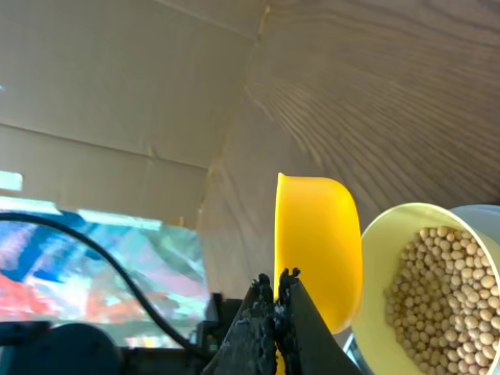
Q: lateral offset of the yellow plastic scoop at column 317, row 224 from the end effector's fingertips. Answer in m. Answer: 0.017 m right, roughly.
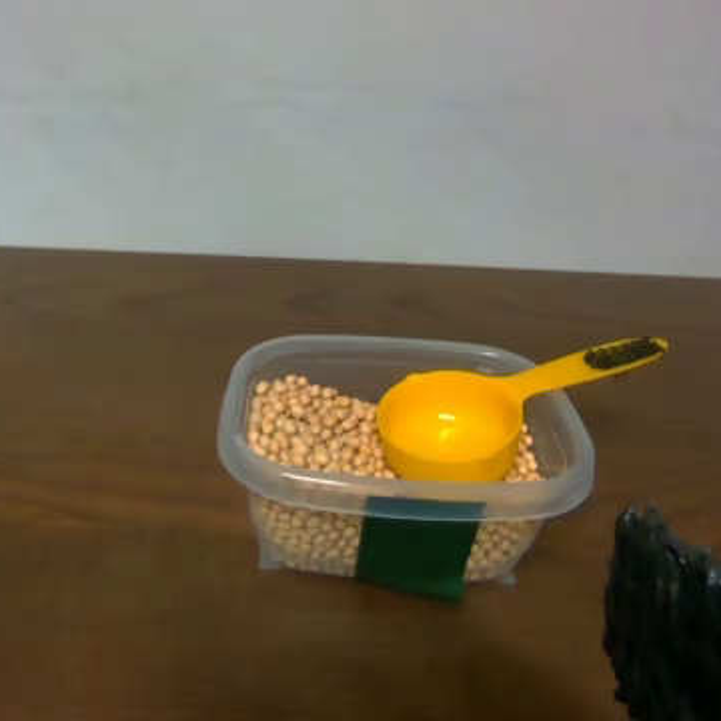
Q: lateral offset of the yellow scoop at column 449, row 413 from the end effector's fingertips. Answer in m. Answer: 0.080 m right, roughly.
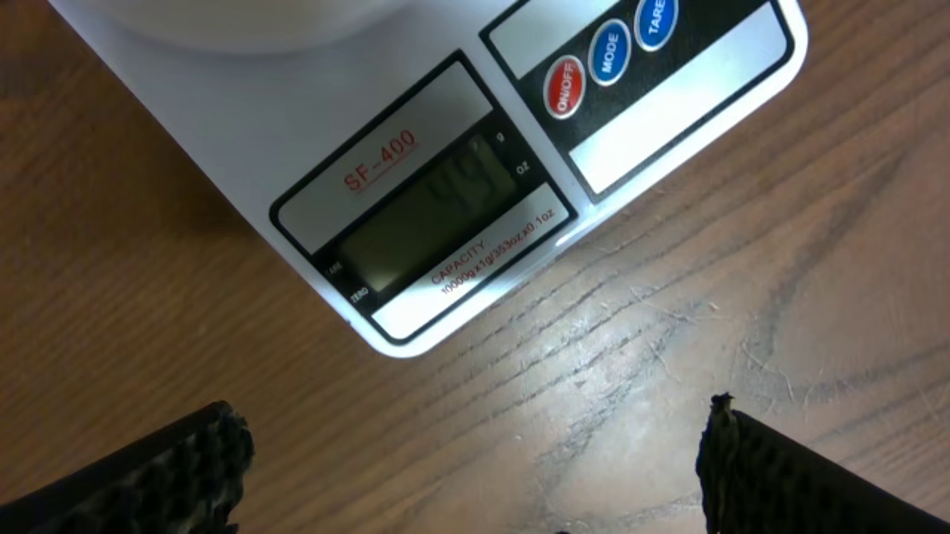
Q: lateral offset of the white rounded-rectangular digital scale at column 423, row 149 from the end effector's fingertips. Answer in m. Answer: 0.014 m left, roughly.
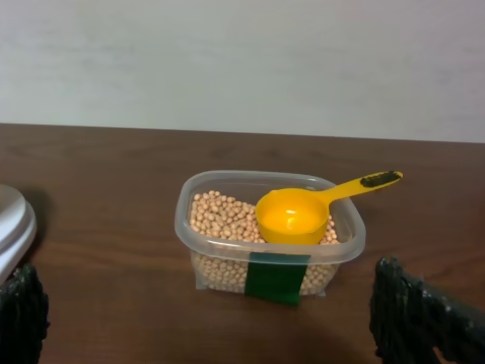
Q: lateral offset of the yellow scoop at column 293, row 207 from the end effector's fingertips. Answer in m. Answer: 0.083 m right, roughly.
